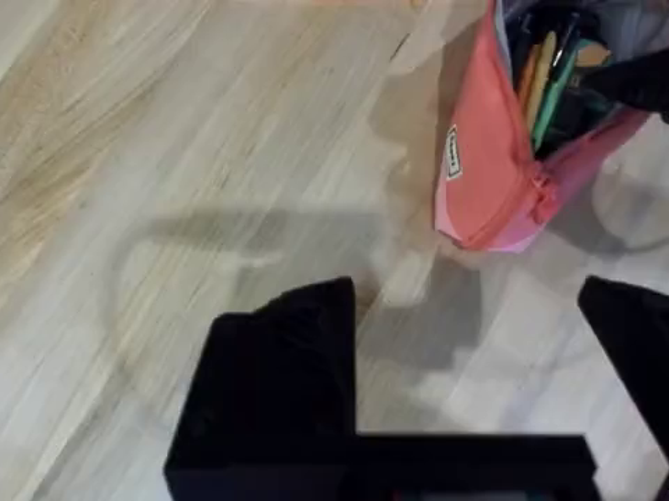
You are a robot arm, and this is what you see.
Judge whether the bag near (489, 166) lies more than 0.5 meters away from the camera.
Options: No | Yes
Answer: No
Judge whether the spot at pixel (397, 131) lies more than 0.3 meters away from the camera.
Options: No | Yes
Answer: Yes
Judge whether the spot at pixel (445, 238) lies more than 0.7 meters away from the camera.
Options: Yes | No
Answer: No
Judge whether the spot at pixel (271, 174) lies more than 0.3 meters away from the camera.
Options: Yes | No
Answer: Yes
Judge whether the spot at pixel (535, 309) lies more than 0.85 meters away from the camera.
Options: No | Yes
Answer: No
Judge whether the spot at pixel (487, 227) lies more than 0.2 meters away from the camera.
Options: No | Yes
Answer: Yes
